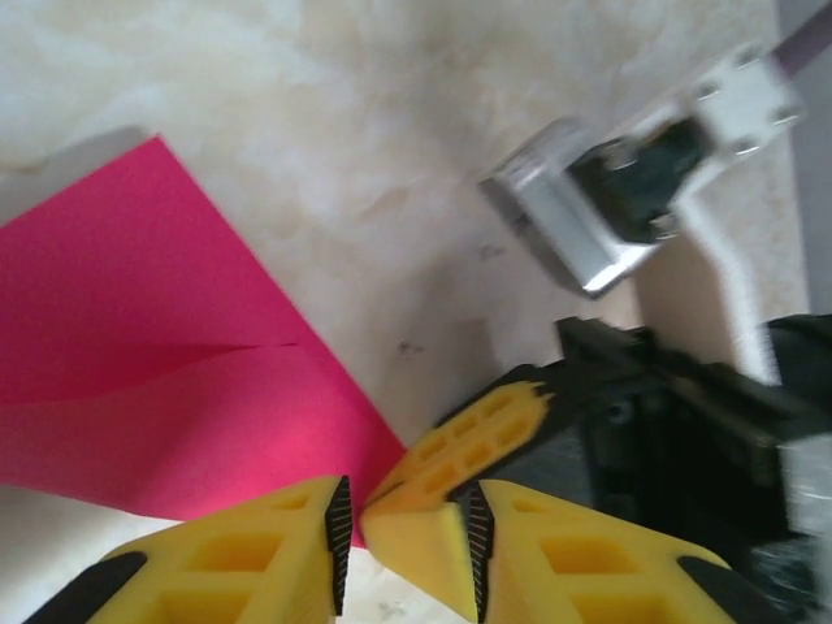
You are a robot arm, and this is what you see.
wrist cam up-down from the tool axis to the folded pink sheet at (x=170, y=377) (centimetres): up by 0.9
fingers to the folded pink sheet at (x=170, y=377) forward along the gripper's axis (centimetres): 2.8
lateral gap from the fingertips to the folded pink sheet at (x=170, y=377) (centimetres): left by 5.5
